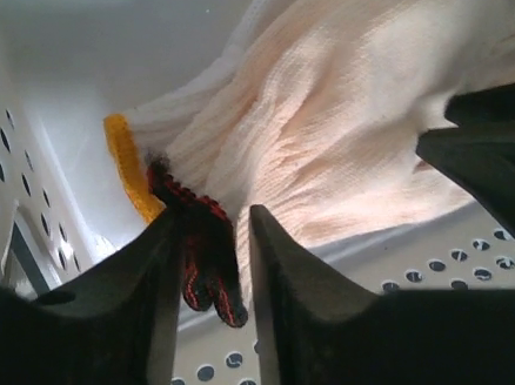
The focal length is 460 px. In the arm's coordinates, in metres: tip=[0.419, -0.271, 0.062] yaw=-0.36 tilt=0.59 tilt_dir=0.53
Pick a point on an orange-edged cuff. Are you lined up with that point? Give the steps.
Orange-edged cuff: pixel (122, 146)
Going straight down, the gripper lands at: (216, 213)
Gap right in the image: about -0.026 m
Gap up in the image: about 0.023 m
Image right, in the arm's axes = (cos(yaw), sin(yaw)) = (cos(-0.36), sin(-0.36)) = (0.936, -0.352)
Image up, in the arm's axes = (-sin(yaw), cos(yaw)) = (0.352, 0.936)
Move = gap right * image right + gap up * image up = -0.026 * (0.936, -0.352) + 0.023 * (0.352, 0.936) = (-0.016, 0.031) m
Goal = tip + move = (0.419, -0.271) + (-0.016, 0.031) = (0.403, -0.240) m
Length of the move = sqrt((-0.016)^2 + 0.031^2) = 0.035 m
Lined up (within 0.02 m)? 0.035 >= 0.02, so no
